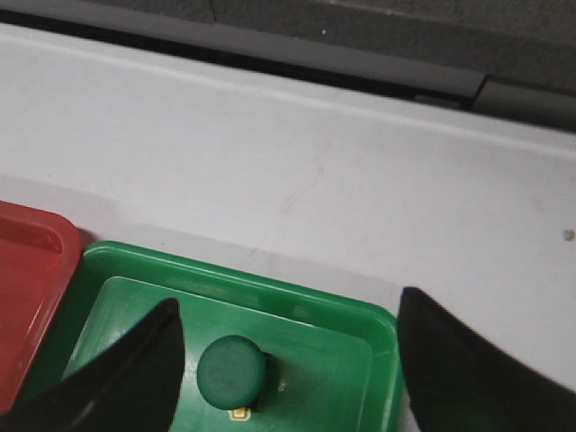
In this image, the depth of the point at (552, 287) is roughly 33.0 cm.
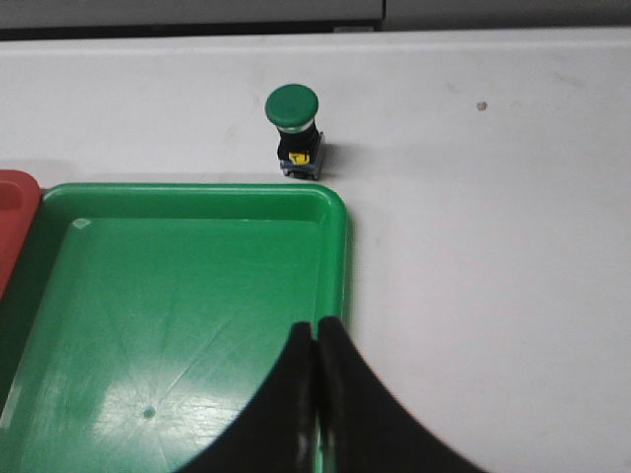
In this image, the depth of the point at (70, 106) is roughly 47.1 cm.
